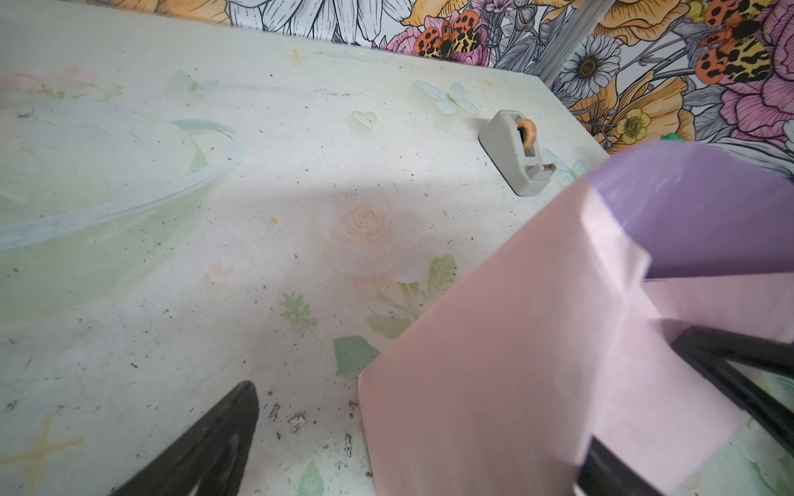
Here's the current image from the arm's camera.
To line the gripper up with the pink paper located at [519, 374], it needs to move 0.03 meters to the right.
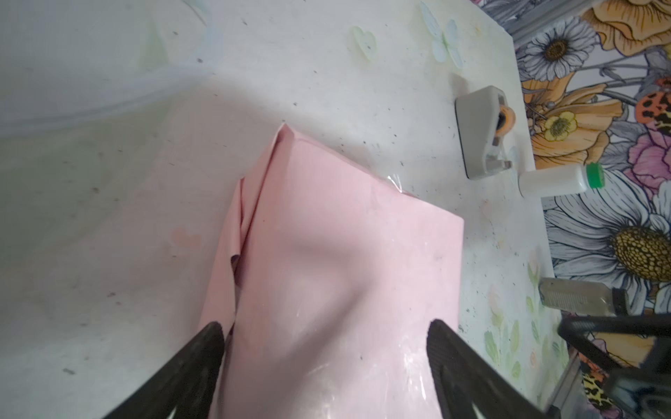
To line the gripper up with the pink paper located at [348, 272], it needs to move 0.01 meters to the right.
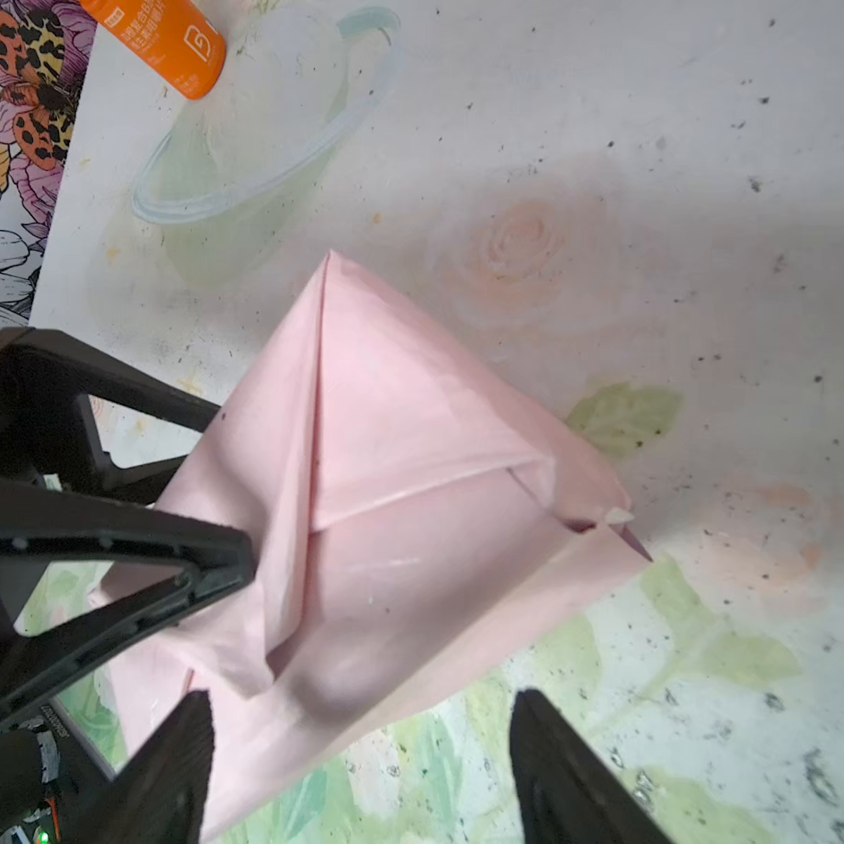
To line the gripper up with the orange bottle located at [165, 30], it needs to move 0.14 meters to the left.
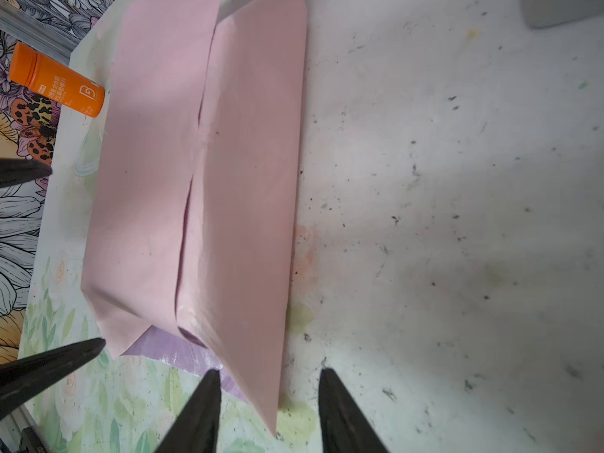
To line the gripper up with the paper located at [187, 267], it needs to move 0.04 meters to the left.
